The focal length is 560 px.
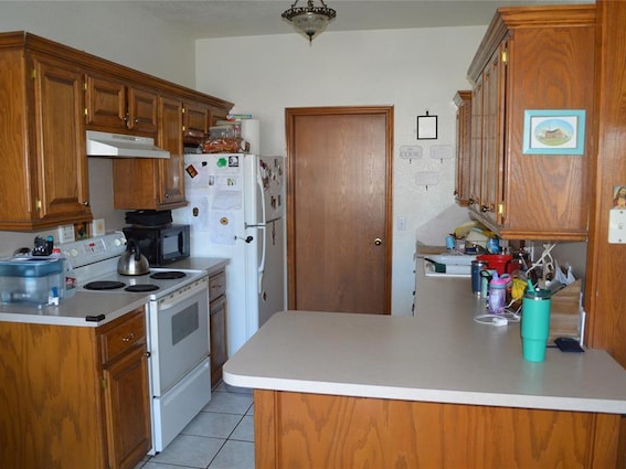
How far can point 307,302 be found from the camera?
498cm

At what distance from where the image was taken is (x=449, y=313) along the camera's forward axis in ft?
8.26

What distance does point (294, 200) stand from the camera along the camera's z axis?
488 centimetres

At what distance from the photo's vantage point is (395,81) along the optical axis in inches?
180

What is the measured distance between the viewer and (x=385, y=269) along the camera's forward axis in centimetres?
479

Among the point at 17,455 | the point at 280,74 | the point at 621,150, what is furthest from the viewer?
the point at 280,74

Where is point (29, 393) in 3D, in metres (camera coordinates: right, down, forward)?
(-1.30, 0.73, 2.52)

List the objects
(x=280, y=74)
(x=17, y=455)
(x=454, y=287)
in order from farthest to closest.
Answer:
(x=280, y=74)
(x=454, y=287)
(x=17, y=455)

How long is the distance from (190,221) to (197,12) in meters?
1.51

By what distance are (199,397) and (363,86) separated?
2.77 meters

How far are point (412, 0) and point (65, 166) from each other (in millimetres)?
2506

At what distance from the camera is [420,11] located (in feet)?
13.3

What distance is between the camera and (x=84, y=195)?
2.84 metres

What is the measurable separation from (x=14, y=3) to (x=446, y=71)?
10.2ft

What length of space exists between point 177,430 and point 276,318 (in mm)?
1241

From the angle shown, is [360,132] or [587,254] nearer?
[587,254]

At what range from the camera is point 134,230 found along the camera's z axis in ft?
11.9

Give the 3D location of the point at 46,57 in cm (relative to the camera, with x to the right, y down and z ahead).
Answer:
(-122, -81, 252)

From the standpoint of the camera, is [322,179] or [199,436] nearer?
[199,436]

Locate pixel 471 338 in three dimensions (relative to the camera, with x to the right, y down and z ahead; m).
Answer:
(0.61, 0.40, 2.15)

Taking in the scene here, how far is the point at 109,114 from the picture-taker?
3001 millimetres

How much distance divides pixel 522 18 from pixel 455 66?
2.60 metres
